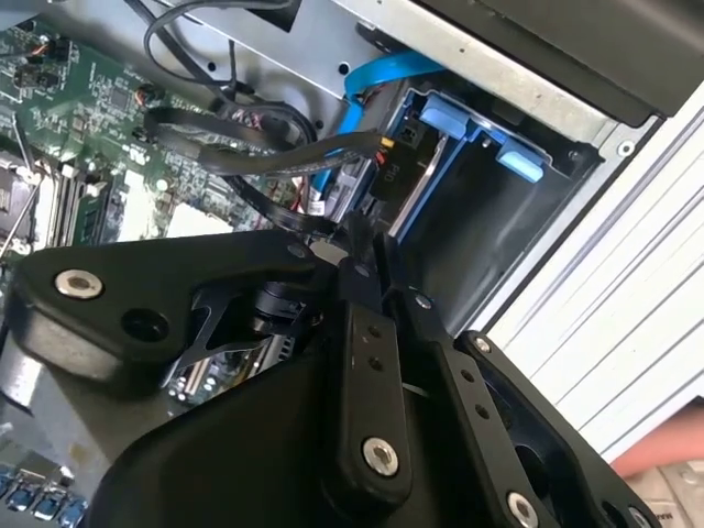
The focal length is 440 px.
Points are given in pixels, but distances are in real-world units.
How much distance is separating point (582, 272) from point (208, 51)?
320mm

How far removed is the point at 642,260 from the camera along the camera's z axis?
332mm

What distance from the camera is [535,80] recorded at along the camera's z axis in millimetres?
133

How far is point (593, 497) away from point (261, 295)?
81mm

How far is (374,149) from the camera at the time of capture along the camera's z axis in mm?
156

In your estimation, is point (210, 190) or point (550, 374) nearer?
point (210, 190)

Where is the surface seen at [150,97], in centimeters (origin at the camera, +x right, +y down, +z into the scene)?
(-13.4, -11.0, 28.8)

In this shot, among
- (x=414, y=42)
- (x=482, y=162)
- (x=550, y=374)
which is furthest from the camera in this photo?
(x=550, y=374)

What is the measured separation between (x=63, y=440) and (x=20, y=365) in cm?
1.4

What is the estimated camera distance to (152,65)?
11.66 inches

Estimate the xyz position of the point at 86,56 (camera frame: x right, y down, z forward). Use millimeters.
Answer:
(-177, -138, 288)

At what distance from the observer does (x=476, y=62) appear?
132 mm

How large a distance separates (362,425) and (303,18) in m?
0.184

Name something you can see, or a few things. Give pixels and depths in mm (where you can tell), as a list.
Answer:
- black connector (397,165): 166 mm
- flat blue data cable (380,78)

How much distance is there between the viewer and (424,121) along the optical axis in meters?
0.155

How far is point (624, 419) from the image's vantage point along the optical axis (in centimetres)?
40.7

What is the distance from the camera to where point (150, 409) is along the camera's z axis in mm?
70

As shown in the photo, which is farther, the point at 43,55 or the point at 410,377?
the point at 43,55
